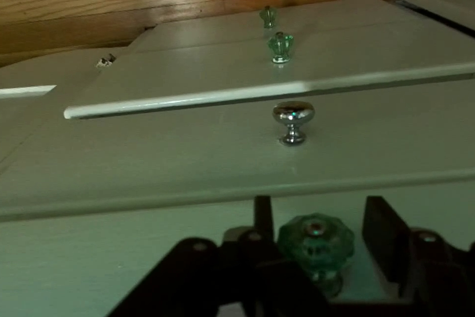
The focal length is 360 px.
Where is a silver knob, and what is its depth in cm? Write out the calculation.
Position in the image: (294, 113)
Opposite edges: (293, 101), (293, 145)
Size in the image = 145 − 101 = 44 px
Physical size ≈ 3.2 cm
Depth = focal length × physical size ÷ size in the image = 360 × 3.2 ÷ 44 = 26.2 cm
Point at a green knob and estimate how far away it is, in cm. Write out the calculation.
Position in the image: (316, 239)
Opposite edges: (293, 218), (342, 267)
Size in the image = √((342 − 293)² + (267 − 218)²) = 69 px
Physical size ≈ 2.7 cm
Depth = focal length × physical size ÷ size in the image = 360 × 2.7 ÷ 69 = 14.1 cm
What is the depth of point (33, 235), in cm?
20.8
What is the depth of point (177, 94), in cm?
37.3
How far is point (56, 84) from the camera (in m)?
0.503
